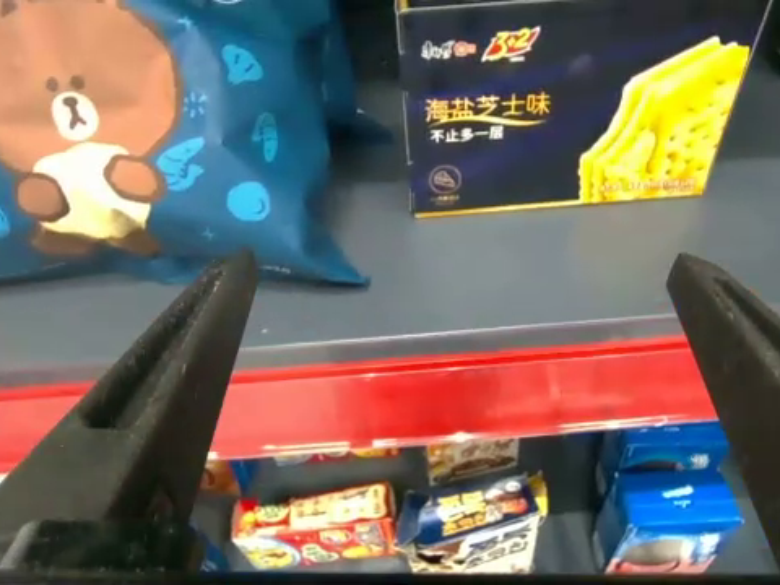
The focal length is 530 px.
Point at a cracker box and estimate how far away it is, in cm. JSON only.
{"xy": [576, 106], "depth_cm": 25.8}
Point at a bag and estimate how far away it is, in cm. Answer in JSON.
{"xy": [114, 132], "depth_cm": 21.9}
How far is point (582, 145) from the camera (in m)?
0.27
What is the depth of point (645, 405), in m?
0.24
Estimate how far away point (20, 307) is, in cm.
27.3
